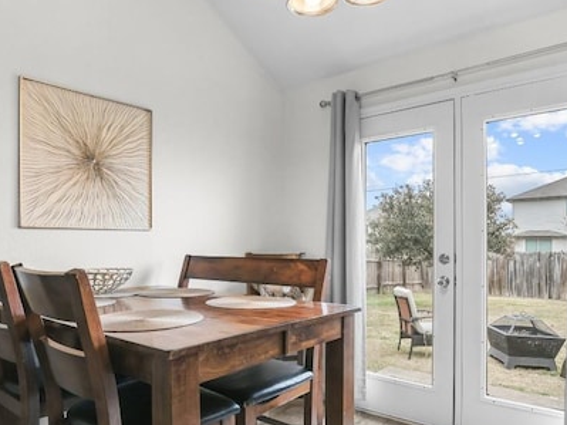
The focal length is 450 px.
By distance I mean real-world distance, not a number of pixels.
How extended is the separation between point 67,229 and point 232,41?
5.50 ft

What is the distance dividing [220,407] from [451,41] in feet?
7.68

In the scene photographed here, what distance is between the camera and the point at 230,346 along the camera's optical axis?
3.88ft

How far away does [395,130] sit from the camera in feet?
9.25

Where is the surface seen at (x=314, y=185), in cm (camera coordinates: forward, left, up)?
(318, -22, 18)

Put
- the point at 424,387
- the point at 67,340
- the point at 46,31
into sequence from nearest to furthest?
the point at 67,340, the point at 46,31, the point at 424,387

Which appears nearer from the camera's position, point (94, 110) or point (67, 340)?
point (67, 340)

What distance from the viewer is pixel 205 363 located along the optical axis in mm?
1118

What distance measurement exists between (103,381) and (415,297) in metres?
2.03

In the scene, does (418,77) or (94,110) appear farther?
(418,77)

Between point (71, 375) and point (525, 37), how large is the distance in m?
2.56

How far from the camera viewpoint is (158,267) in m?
2.55

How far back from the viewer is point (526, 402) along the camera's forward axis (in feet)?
7.42

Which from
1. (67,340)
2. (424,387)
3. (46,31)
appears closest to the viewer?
(67,340)

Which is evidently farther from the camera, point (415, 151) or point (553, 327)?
point (415, 151)

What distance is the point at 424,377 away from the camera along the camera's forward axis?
2.62 metres

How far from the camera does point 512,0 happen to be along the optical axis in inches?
92.0

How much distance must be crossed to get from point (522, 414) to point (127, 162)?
8.10 ft

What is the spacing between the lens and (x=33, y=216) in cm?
204

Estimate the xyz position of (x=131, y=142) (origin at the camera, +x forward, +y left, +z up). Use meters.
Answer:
(2.46, 0.82, 0.37)

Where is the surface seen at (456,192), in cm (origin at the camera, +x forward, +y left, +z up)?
(254, -98, 11)

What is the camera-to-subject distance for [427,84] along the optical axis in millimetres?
2703

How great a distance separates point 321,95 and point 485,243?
1503 mm
